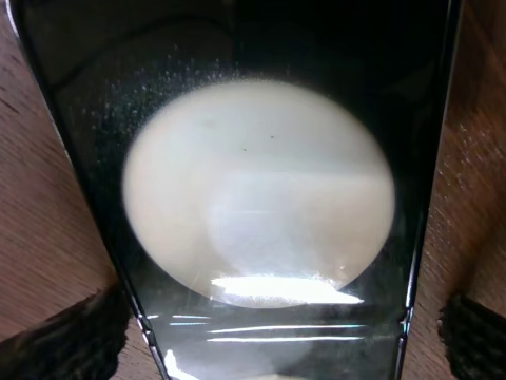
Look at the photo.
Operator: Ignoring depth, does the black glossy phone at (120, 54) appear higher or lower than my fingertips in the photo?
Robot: The black glossy phone at (120, 54) is higher in the photo.
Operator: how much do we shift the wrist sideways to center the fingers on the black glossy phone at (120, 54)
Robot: 3.0 cm to the left, more or less.
